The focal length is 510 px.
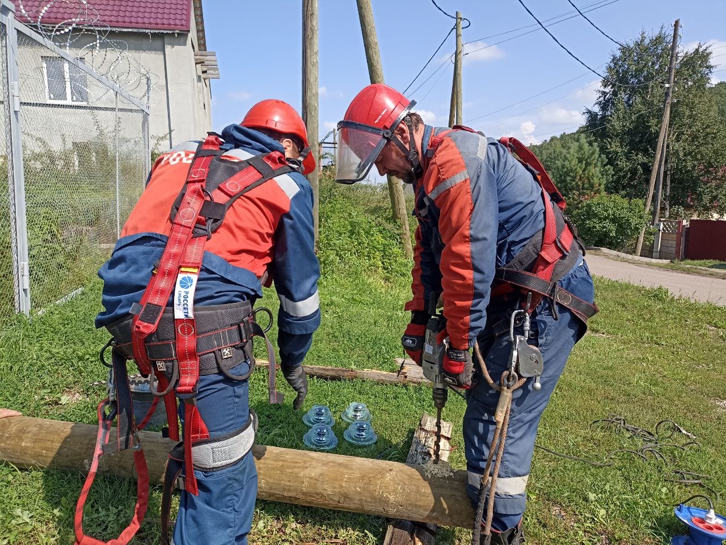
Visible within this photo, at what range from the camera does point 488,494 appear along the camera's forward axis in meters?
2.55

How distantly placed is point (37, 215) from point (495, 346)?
17.8 feet

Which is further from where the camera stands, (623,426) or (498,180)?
(623,426)

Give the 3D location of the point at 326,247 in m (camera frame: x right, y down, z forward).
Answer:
(-0.64, -0.44, 8.90)

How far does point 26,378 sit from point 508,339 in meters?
3.81

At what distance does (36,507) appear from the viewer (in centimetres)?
283

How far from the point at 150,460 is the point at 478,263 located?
2.19 meters

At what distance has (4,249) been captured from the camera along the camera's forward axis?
5.43 meters

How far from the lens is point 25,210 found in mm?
5094

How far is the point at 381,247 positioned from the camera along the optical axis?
364 inches

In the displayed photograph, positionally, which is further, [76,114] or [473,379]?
[76,114]

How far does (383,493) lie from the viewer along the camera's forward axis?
107 inches

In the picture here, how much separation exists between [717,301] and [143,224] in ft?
37.5

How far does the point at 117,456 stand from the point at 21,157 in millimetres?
3576

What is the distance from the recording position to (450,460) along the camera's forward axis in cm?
361

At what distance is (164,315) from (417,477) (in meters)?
1.62

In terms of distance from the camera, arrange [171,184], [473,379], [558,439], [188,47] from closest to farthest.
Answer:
[171,184] → [473,379] → [558,439] → [188,47]

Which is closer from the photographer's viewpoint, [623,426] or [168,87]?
[623,426]

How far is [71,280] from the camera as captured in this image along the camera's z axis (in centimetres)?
629

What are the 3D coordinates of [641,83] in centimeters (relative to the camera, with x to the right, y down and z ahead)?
(1842, -1252, 3344)

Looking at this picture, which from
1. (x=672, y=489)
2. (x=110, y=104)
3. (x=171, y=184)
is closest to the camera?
(x=171, y=184)

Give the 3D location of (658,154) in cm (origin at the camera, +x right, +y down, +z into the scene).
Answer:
(1353, -541, 2319)

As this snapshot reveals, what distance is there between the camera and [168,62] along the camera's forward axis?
17453 millimetres
